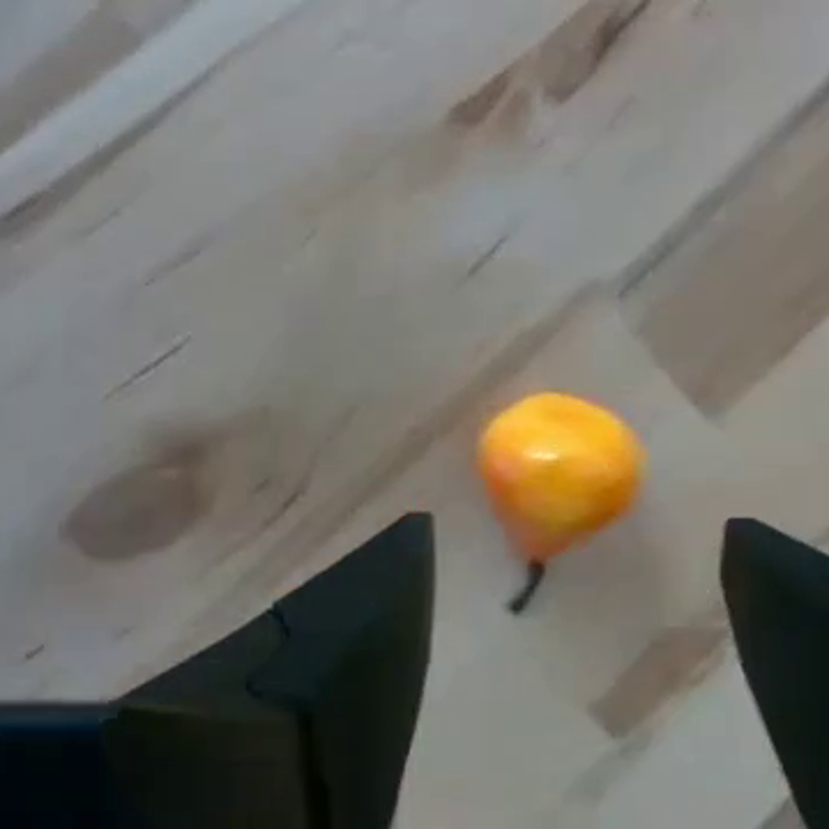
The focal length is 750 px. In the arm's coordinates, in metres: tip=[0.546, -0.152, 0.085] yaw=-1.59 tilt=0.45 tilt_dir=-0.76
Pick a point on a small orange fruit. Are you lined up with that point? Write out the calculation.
Small orange fruit: at (558, 447)
Where the gripper would land: (509, 518)
Offset right in the picture ≈ 0.007 m
Offset up in the picture ≈ 0.014 m
Picture right, in the arm's axes = (cos(yaw), sin(yaw)) = (cos(-1.59), sin(-1.59)) = (-0.019, -1.000)
Picture up, in the arm's axes = (-sin(yaw), cos(yaw)) = (1.000, -0.019)
Move = offset right * picture right + offset up * picture up = 0.007 * (-0.019, -1.000) + 0.014 * (1.000, -0.019) = (0.014, -0.007) m
New position = tip + move = (0.546, -0.152) + (0.014, -0.007) = (0.560, -0.159) m
Distance to move = sqrt(0.014^2 + (-0.007)^2) = 0.016 m
Lined up (within 0.02 m)? 0.016 < 0.02, so yes
